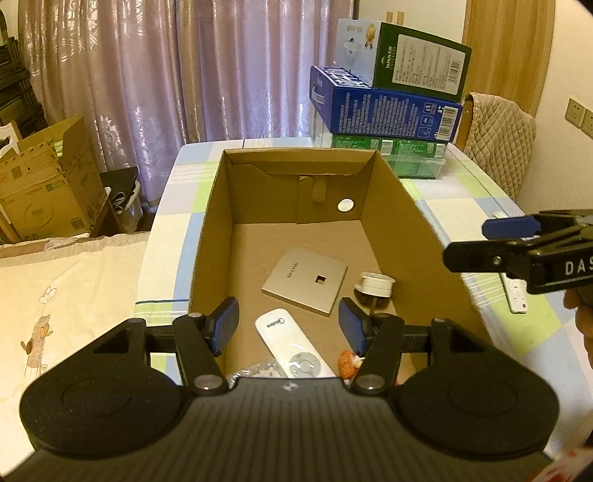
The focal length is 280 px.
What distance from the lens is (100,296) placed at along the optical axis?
61.0 cm

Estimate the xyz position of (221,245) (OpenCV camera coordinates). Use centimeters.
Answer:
(-8.0, 1.2, 31.7)

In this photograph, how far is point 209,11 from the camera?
942 mm

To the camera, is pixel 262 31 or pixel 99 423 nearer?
pixel 99 423

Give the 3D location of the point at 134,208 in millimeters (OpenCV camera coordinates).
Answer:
(-858, -144, 1349)

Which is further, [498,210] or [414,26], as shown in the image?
[414,26]

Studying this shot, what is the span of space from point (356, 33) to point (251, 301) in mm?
524

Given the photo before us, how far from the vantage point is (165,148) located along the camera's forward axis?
142.7cm

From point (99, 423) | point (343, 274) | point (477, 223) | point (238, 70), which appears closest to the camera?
point (99, 423)

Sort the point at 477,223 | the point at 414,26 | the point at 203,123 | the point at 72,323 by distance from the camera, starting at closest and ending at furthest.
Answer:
the point at 477,223
the point at 72,323
the point at 414,26
the point at 203,123

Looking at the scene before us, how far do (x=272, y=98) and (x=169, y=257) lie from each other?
48.38 inches

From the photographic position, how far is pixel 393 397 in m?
0.054

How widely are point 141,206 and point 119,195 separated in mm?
338

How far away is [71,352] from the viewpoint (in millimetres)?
479

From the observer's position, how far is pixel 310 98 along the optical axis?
58.3 cm

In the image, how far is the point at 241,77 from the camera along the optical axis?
4.144 feet

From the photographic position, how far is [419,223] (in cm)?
26.6

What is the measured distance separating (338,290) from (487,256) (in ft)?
0.731

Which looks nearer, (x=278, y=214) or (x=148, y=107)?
(x=278, y=214)

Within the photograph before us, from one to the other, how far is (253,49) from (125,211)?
1.047 metres

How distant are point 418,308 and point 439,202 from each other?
0.326 metres

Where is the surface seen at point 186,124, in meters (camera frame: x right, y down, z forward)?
(-0.553, -0.591, 1.325)

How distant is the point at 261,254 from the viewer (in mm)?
385
